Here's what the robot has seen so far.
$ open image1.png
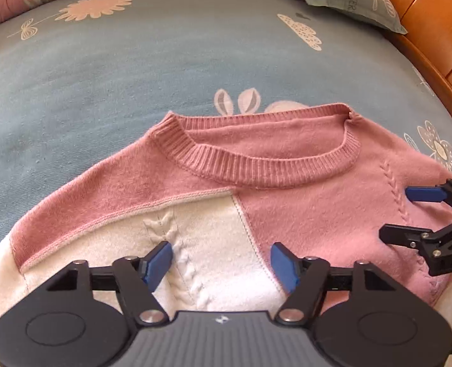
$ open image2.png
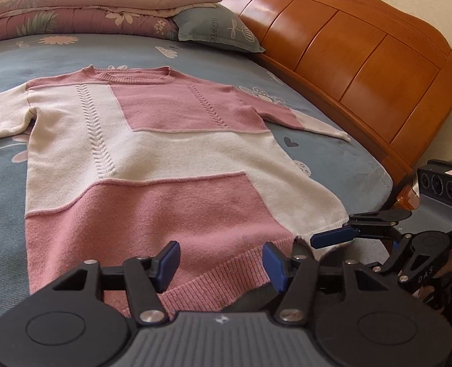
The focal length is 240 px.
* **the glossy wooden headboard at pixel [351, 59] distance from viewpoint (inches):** 30
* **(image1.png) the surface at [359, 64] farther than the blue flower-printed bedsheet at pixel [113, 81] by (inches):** 6
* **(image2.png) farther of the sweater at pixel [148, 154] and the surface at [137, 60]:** surface at [137, 60]
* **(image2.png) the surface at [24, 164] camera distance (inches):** 8
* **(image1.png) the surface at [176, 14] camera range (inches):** 12
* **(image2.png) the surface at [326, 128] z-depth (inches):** 26
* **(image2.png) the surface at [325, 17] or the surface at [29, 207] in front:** surface at [29, 207]
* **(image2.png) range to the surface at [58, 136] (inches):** 10
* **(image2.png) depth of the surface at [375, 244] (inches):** 14
